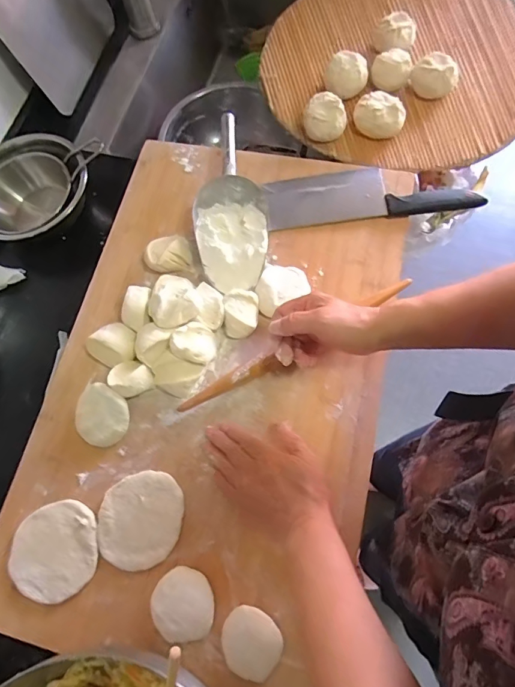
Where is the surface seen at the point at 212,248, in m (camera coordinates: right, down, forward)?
(-0.056, -0.118, 0.514)

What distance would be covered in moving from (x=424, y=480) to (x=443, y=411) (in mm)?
81

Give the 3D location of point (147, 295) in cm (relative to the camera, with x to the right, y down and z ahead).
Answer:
(-13.6, -5.9, 51.2)

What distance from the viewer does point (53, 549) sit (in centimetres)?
44.7

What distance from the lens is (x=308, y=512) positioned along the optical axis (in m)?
0.382

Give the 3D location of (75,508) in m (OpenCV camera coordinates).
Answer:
(-0.203, 0.184, 0.460)

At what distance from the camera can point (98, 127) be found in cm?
69.8

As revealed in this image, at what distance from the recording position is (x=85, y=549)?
0.446 m

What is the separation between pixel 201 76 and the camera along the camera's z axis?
3.170ft

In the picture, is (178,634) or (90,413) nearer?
(178,634)

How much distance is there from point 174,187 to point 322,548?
1.631 ft

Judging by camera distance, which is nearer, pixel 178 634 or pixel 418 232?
pixel 178 634

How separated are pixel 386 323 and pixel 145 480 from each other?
0.310 m

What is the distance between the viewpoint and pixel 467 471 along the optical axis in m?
0.337

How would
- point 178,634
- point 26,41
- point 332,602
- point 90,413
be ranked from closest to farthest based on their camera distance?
point 332,602 → point 178,634 → point 90,413 → point 26,41

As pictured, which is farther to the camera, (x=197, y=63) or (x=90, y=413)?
(x=197, y=63)

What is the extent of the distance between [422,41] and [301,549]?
2.440 ft

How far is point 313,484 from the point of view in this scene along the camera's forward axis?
40.5cm

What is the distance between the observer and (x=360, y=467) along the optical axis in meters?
0.460

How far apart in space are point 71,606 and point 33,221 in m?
0.518

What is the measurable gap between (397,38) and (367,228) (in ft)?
1.019

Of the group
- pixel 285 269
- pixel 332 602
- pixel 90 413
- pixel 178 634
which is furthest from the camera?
pixel 285 269

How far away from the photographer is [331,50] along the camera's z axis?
25.41 inches
